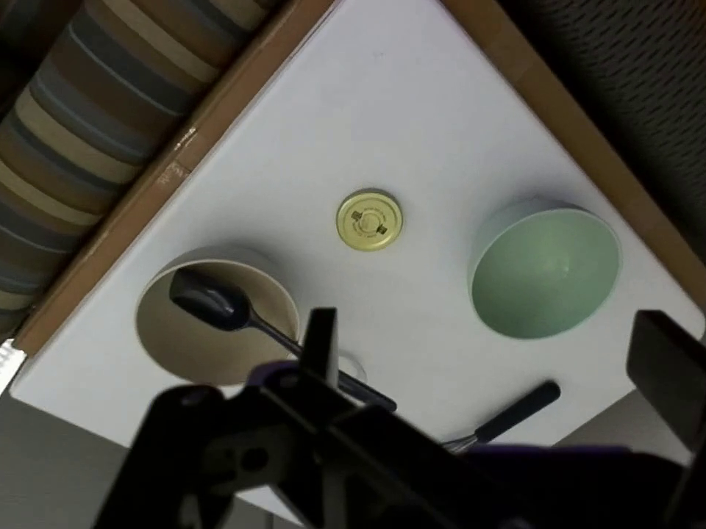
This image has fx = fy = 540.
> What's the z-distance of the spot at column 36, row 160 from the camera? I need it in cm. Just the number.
55.2
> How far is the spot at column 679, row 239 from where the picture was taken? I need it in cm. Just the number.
62.0
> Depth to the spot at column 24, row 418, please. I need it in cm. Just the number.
99.3
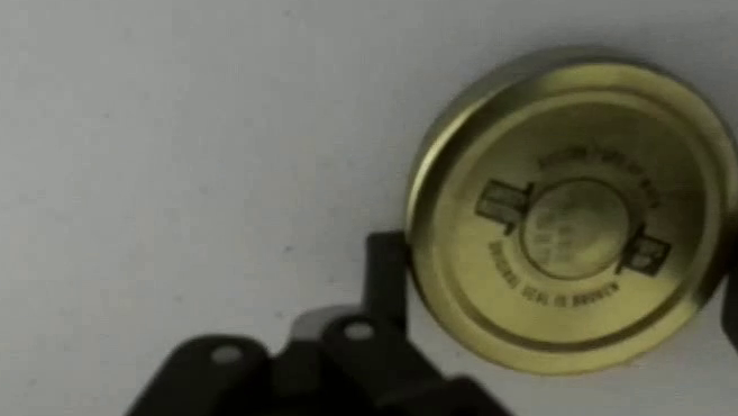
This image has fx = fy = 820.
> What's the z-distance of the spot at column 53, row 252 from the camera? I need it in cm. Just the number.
17.8
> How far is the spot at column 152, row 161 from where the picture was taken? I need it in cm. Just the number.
17.2
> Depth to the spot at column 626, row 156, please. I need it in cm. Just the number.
15.0
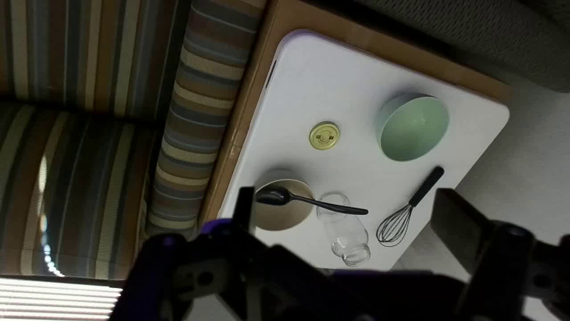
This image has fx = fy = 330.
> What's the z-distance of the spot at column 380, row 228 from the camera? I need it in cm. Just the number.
92.4
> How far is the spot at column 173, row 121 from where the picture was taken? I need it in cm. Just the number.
70.4
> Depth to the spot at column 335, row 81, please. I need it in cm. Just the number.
64.4
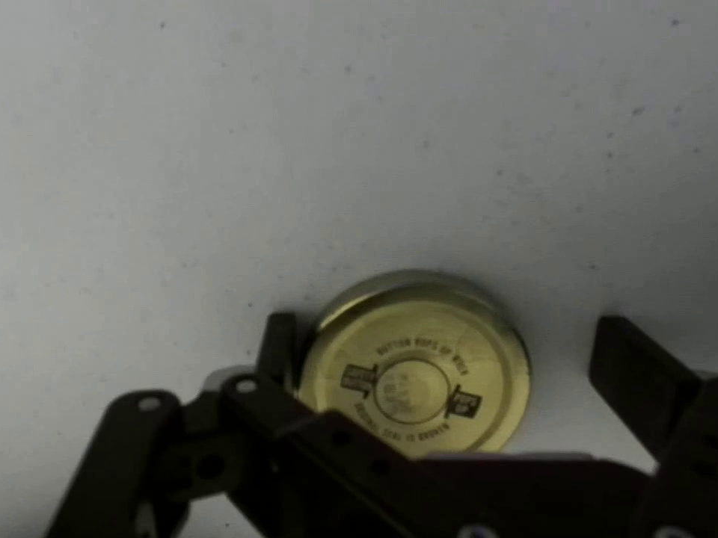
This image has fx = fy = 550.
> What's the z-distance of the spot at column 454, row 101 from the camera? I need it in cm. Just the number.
14.2
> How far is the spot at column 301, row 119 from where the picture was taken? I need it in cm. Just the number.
14.3
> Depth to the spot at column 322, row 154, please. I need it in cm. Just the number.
14.6
